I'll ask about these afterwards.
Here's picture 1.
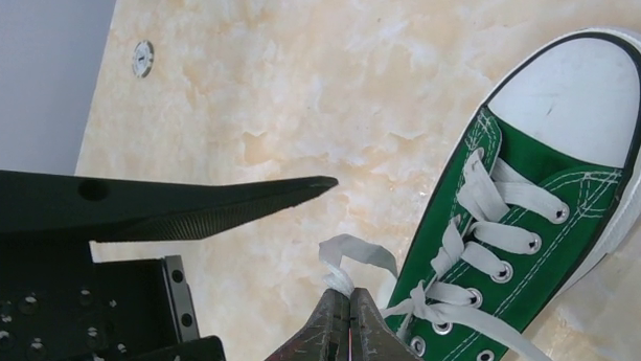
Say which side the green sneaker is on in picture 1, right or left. right
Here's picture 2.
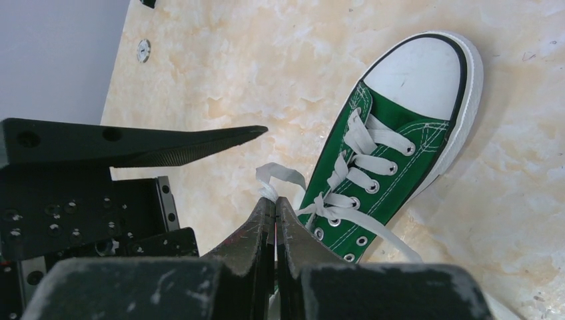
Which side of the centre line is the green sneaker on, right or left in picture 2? right
